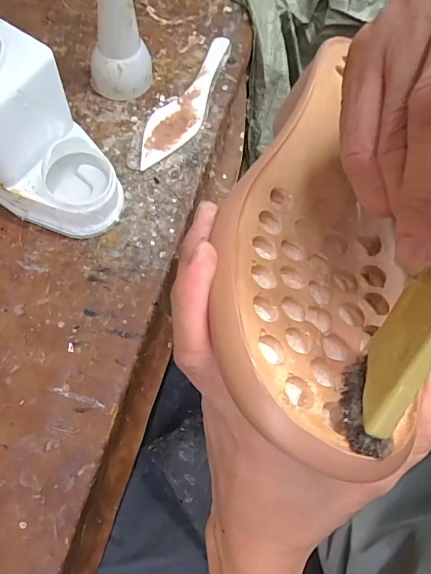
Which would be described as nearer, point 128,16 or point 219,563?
point 219,563

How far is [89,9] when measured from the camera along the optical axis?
562 millimetres

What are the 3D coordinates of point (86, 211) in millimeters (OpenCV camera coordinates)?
(-126, -69, 395)

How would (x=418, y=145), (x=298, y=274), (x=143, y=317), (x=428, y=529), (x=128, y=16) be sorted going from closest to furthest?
(x=418, y=145) < (x=298, y=274) < (x=428, y=529) < (x=143, y=317) < (x=128, y=16)

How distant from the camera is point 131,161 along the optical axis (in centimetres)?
46.8

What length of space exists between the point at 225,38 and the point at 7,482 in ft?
1.796

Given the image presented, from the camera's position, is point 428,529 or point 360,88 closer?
point 360,88

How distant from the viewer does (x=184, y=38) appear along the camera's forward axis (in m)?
0.554

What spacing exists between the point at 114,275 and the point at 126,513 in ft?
0.879

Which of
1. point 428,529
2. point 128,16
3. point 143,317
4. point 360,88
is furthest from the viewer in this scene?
point 128,16

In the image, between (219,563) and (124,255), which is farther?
(124,255)

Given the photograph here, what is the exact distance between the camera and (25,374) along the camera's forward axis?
0.355m

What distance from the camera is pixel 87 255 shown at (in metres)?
0.416

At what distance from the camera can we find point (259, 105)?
0.609 m

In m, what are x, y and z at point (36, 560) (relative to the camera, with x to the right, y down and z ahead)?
(-0.147, 0.225, 0.290)

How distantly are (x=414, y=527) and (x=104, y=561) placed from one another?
31.4 cm

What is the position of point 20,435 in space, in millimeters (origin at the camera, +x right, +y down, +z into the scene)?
(-175, 134, 330)

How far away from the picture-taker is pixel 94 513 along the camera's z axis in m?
0.358

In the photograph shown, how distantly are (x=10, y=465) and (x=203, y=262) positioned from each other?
294mm

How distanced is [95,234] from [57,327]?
106 mm

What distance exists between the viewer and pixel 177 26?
1.849ft

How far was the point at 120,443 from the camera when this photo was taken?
1.309 feet
